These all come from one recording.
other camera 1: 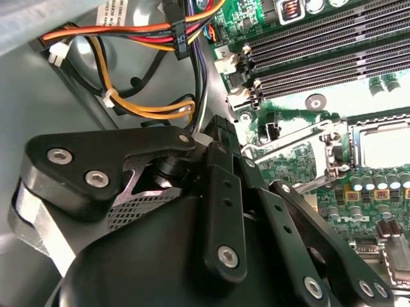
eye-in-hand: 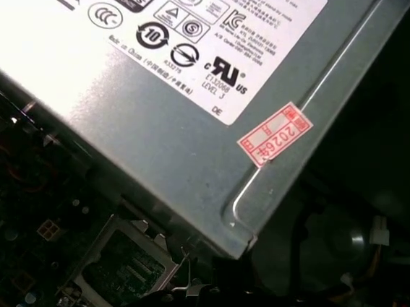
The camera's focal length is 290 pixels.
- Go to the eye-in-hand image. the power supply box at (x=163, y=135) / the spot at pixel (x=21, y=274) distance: 17.1 cm
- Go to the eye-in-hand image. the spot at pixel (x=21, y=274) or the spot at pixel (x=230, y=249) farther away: The spot at pixel (x=21, y=274)
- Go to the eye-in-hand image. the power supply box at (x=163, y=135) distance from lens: 5.4 cm
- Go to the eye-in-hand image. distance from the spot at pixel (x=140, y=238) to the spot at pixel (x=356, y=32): 16.0 cm
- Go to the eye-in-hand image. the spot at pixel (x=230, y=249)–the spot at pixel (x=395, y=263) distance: 18.6 cm
